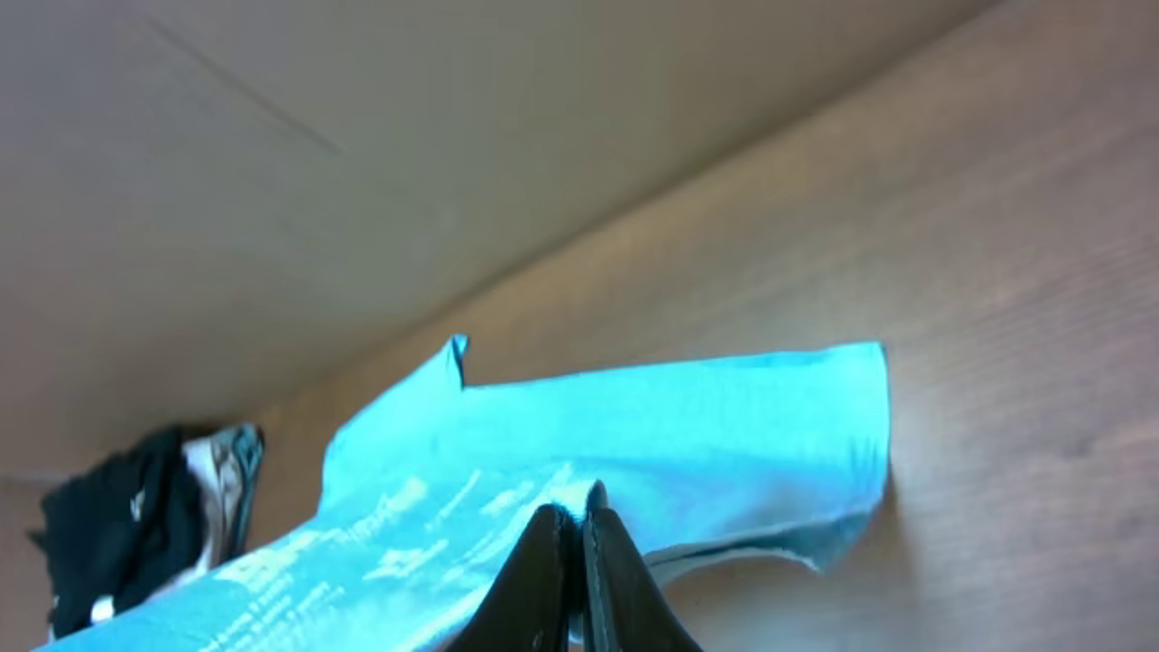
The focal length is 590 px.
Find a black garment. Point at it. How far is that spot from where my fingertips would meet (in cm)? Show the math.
Where the fingertips would meet: at (573, 539), depth ≈ 9.5 cm
Black garment: at (122, 536), depth ≈ 72.3 cm
Ahead = object depth - fingertip depth = 72.3 - 9.5 = 62.8 cm
Right of the fingertips ≈ -56.2 cm
Down from the fingertips ≈ 23.1 cm
Total distance = √(ahead² + right² + down²) = √(62.8² + (-56.2)² + 23.1²) = 87.4 cm
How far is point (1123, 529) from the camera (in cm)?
38.4
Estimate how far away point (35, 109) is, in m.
0.411
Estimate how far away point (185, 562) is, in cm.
73.1
